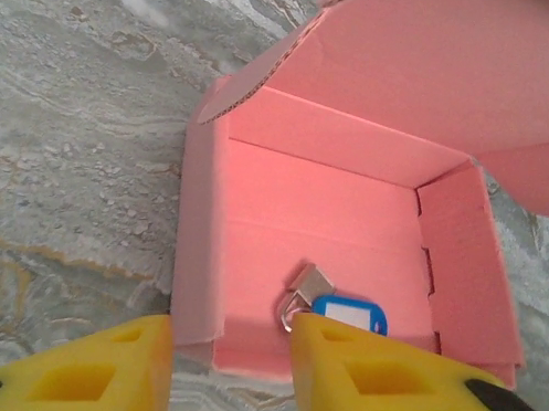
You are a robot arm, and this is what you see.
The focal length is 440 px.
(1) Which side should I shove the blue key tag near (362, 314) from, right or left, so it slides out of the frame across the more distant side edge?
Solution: right
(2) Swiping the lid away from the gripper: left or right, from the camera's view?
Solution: right
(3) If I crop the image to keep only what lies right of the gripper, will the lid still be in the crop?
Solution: yes
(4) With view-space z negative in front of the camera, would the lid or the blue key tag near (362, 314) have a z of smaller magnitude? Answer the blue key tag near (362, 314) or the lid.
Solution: the lid
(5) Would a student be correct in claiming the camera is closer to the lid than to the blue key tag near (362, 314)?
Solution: yes
